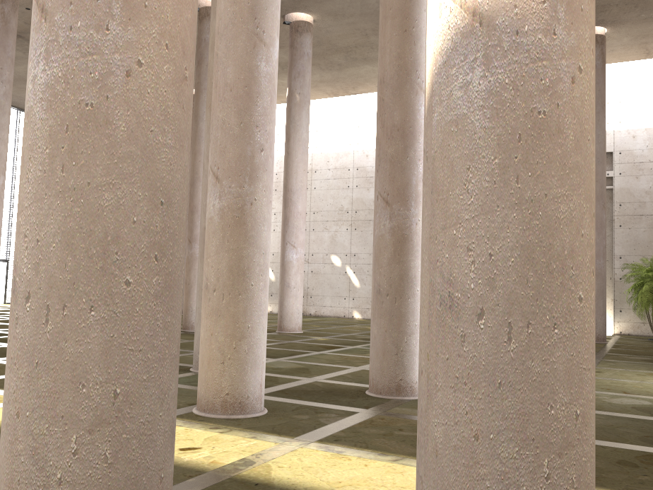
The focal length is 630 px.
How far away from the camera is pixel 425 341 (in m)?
2.91

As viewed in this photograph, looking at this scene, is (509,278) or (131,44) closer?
(509,278)

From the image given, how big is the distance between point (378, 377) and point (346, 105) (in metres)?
24.2

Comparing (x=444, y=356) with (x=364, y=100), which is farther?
(x=364, y=100)

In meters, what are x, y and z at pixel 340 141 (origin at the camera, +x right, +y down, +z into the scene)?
(0.72, -5.15, 31.19)

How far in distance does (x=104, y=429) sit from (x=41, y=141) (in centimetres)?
131

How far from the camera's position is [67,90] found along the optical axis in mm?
2785

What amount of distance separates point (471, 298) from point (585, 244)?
56cm

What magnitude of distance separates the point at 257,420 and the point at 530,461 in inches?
193

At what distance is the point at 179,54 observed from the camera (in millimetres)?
3039

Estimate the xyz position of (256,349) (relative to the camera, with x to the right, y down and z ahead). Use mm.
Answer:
(-822, 1222, 7346)

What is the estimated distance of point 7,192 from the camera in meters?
33.1

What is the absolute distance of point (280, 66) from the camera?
2582 cm

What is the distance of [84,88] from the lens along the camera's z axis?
2.78m

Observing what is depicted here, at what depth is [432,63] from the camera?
2983 mm

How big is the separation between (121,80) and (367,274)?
2745 cm

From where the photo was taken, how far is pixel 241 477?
498 cm

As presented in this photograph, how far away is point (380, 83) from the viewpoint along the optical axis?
30.5 ft

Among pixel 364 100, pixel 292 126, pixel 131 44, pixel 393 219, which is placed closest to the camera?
pixel 131 44

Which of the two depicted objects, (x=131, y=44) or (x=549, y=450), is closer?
(x=549, y=450)

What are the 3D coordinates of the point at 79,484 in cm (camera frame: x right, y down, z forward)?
(-105, 102, 268)

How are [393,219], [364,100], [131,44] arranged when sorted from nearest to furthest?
[131,44] → [393,219] → [364,100]

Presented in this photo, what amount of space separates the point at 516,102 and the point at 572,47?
37cm
